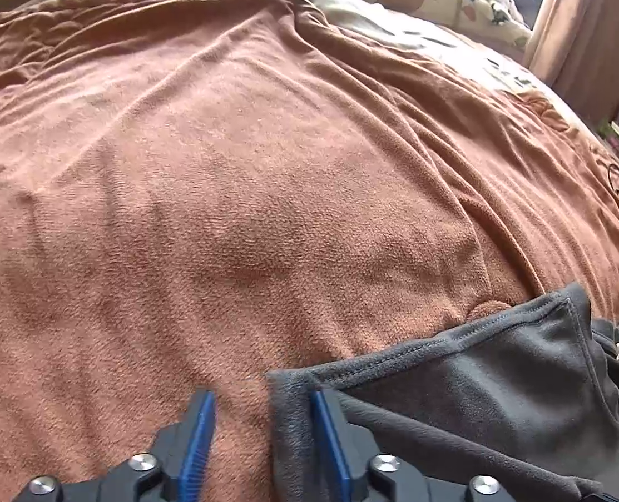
Looking from the camera, how much further away is the surface at (149,413) than the surface at (394,473)? [centimeters] 4.9
How far is the surface at (313,237) from me, looking through this camera? [centimeters] 18.4
For the log: distance between the surface at (125,229) and the surface at (394,473)? [centimeters] 15.9
Checking: how far is the surface at (218,21) from my camera right now? [centimeters] 35.8
Is the surface at (491,463) further away from the camera than the surface at (125,229)? no
